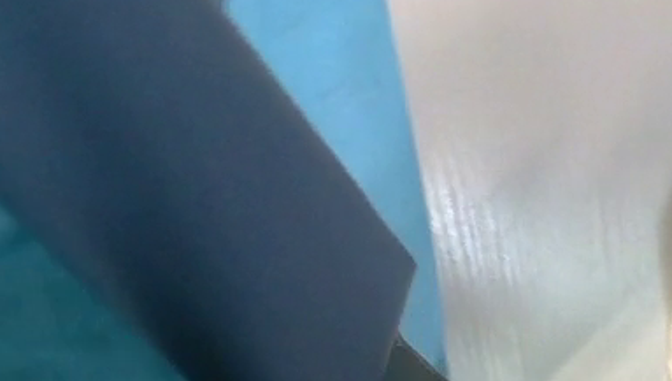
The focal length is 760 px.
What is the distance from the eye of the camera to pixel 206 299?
0.103 metres

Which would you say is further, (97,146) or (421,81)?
(421,81)

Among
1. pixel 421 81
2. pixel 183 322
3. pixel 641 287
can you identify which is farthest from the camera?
pixel 641 287

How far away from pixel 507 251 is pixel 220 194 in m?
0.160

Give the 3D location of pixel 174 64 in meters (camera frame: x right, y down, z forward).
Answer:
(-0.023, -0.018, 0.106)

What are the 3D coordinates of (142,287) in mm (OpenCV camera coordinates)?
(-27, 13, 105)

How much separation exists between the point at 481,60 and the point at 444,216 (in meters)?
0.046

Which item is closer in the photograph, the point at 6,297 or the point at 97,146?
the point at 97,146

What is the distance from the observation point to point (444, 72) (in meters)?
0.199

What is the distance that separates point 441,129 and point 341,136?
3.5cm

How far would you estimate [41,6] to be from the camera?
0.337 feet

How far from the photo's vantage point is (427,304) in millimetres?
230

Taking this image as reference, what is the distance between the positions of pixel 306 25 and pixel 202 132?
0.068 m

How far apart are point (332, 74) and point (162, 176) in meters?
0.079

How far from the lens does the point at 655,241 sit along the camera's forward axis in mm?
310

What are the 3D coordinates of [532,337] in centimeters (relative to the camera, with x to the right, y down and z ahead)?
(7.3, 5.5, 27.7)

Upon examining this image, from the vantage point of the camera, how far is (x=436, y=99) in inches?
7.86

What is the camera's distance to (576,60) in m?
0.232

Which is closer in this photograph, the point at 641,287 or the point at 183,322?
the point at 183,322

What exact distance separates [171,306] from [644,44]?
0.207 meters

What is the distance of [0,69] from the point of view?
105mm

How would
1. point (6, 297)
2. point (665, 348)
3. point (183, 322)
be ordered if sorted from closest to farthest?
point (183, 322), point (6, 297), point (665, 348)

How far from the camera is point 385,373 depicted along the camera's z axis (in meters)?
0.094
